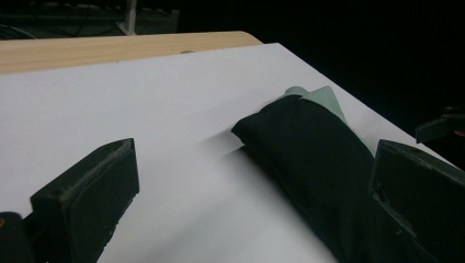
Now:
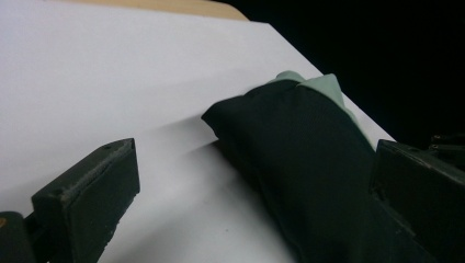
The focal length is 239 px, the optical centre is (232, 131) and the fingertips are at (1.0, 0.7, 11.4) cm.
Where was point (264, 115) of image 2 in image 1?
[275, 124]
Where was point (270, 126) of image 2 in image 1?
[279, 132]
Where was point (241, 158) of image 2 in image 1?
[261, 155]
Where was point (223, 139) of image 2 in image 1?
[248, 145]
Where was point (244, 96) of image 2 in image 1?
[259, 113]
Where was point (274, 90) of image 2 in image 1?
[282, 105]
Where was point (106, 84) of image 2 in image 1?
[163, 116]
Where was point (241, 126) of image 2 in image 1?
[259, 134]
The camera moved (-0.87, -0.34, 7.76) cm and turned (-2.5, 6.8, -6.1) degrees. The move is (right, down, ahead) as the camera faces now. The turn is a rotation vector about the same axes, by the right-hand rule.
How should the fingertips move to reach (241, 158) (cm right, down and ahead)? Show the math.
Same point in image 1: (261, 155)
Lens distortion: small
Corrected for the turn = (261, 155) rotated by (2.5, -6.8, 6.1) degrees = (230, 146)
Parallax in y = 146 - 158 = -12 px
Pixels from centre = 146 - 131 = 15 px
Depth = (focal length * move down - pixels from centre * move ahead) / parallax = (239 * (-0.34) - 15 * 7.76) / (-12) = (-81.26 - 116.4) / (-12) = -197.66 / (-12) = 16.5 cm
Right of the camera = (x - centre x) * depth / focal length = (241 - 232) * 16.5 / 239 = 0.6 cm
Down from the camera = (y - centre y) * depth / focal length = (158 - 131) * 16.5 / 239 = 1.9 cm
From the fingertips = (right, down, depth) - fingertips = (0.6, 1.9, 16.5) - (1.0, 0.7, 11.4) = (-0.4, 1.2, 5.1) cm
Is that point where the fingertips would close? no
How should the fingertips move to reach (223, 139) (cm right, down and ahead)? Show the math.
Same point in image 1: (248, 145)
Lens distortion: small
Corrected for the turn = (248, 145) rotated by (2.5, -6.8, 6.1) degrees = (219, 135)
Parallax in x = 219 - 223 = -4 px, too small to triangulate
Depth by eye ≈ 16.8 cm
Right of the camera = (x - centre x) * depth / focal length = (223 - 232) * 16.8 / 239 = -0.6 cm
Down from the camera = (y - centre y) * depth / focal length = (139 - 131) * 16.8 / 239 = 0.6 cm
From the fingertips = (right, down, depth) - fingertips = (-0.6, 0.6, 16.8) - (1.0, 0.7, 11.4) = (-1.6, -0.1, 5.4) cm
Is that point where the fingertips would close? no
